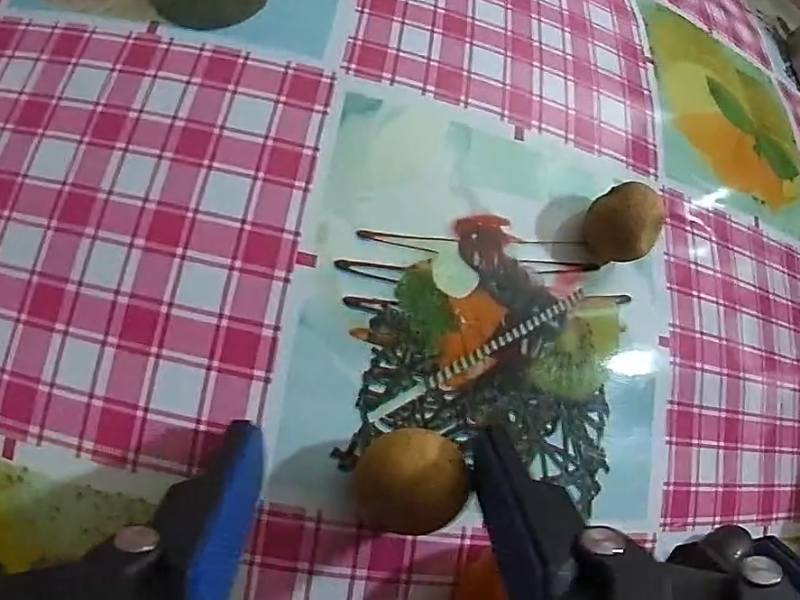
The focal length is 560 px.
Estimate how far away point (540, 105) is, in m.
0.185
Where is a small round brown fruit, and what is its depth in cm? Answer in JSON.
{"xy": [409, 481], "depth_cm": 11.7}
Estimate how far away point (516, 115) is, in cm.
18.1
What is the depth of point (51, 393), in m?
0.122
